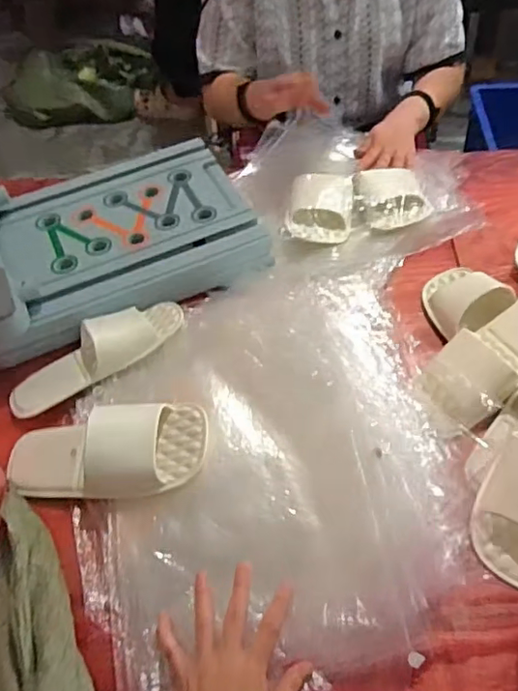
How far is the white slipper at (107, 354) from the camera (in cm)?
75.4
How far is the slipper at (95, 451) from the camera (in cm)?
65.6
